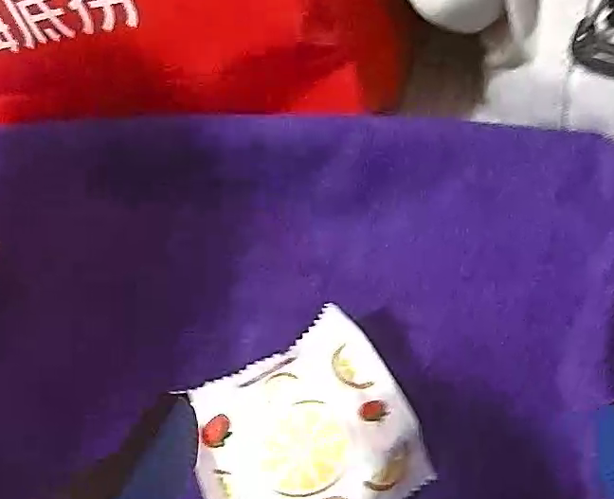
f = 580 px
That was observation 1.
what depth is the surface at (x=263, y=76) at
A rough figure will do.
8in or so.
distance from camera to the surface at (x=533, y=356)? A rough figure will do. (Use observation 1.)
It's about 6in away.
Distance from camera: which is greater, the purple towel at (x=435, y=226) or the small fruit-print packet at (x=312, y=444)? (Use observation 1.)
the purple towel
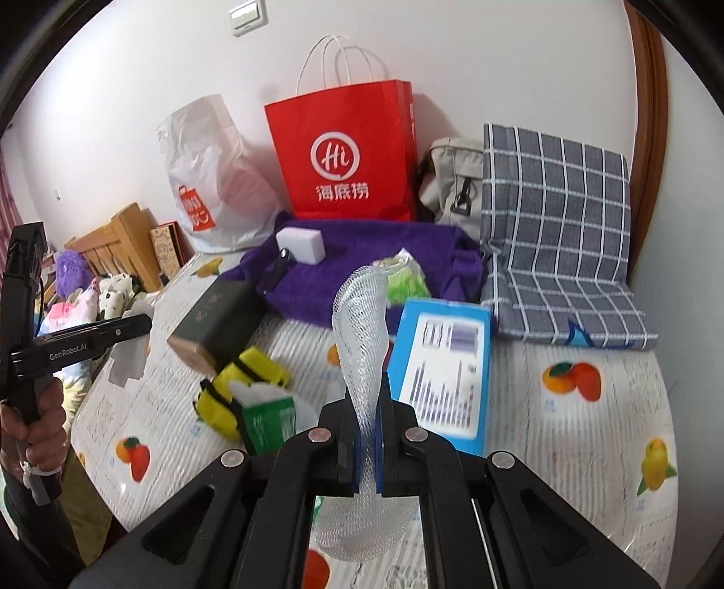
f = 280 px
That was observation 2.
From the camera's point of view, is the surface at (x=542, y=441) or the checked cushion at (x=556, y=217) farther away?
The checked cushion at (x=556, y=217), I'd say.
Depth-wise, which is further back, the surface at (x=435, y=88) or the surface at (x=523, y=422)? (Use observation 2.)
I think the surface at (x=435, y=88).
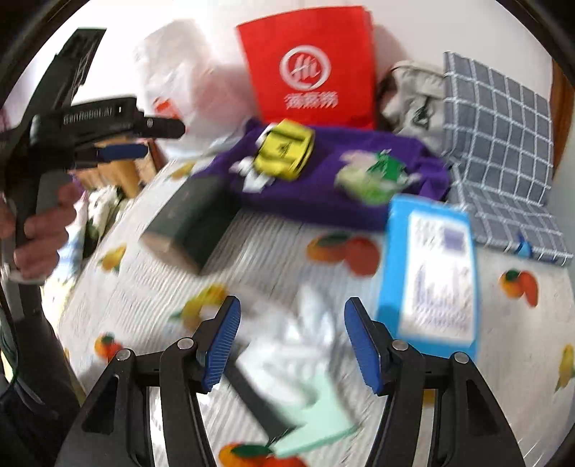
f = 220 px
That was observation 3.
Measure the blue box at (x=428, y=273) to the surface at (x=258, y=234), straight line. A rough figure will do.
Around 8in.
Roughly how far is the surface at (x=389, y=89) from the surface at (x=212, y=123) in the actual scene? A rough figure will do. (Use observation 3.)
That's roughly 14in.
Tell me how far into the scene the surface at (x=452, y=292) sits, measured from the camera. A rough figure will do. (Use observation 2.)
Depth: 13in.
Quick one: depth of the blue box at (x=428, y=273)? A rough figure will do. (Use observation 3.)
The camera is 6in from the blue box at (x=428, y=273).
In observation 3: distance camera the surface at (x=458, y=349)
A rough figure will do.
It's roughly 4in from the lens.
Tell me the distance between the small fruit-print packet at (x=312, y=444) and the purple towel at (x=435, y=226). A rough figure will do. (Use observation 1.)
Best guess: 3in.
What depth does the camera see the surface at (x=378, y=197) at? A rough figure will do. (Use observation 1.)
The camera is 7in from the surface at (x=378, y=197).
